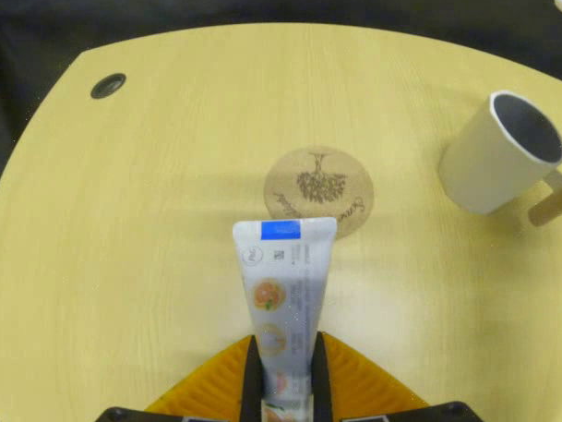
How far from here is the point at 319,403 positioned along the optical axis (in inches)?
3.04

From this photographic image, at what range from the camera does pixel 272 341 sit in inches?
3.86

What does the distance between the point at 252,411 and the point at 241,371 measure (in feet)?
0.084

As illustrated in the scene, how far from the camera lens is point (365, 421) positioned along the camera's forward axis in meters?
0.060

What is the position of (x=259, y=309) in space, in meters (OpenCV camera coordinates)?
(-0.007, 0.038, 0.094)

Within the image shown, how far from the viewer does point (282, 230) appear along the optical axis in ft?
0.292

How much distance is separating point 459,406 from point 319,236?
0.077 m

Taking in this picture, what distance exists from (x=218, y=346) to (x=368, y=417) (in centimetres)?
13.2

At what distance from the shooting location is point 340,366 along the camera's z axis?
10.1 cm

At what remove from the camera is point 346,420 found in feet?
0.205

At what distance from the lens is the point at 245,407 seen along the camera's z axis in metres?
0.075

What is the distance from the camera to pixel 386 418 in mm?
60

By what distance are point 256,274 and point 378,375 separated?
0.067m

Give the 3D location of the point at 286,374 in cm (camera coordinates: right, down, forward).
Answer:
(0.3, 7.5, 10.3)

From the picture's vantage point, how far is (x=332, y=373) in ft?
0.316

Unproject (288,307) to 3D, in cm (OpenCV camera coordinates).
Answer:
(0.3, 3.6, 9.3)

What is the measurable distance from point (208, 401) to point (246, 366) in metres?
0.028
